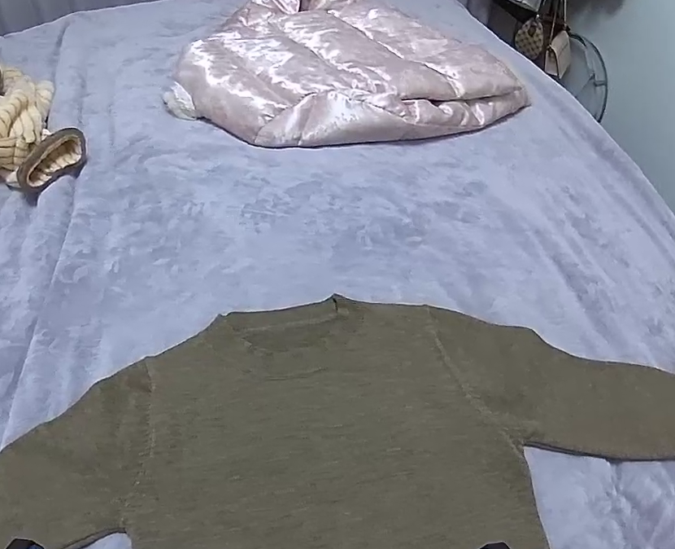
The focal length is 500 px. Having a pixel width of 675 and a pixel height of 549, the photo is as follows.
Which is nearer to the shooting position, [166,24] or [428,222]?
[428,222]

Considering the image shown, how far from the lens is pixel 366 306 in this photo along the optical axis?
589mm

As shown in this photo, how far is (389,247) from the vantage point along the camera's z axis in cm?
65.7

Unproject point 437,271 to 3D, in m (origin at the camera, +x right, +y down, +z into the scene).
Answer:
(0.127, -0.007, 0.639)

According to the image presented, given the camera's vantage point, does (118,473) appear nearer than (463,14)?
Yes

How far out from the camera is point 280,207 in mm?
694

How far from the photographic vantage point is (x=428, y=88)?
2.719ft

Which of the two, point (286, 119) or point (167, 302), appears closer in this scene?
point (167, 302)

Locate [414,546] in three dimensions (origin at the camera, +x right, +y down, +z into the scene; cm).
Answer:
(7.9, 24.5, 41.3)

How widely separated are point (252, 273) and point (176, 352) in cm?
14.0

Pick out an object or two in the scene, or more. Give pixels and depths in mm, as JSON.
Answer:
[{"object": "bed", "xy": [334, 235], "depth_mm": 663}]

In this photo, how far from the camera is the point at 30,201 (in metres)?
0.693

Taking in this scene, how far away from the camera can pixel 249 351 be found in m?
0.540

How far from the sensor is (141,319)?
1.828 ft

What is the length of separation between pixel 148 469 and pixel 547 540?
413mm

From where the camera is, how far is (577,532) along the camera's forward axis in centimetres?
43.5

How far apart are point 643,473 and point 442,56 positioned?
789mm

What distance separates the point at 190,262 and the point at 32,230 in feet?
0.878
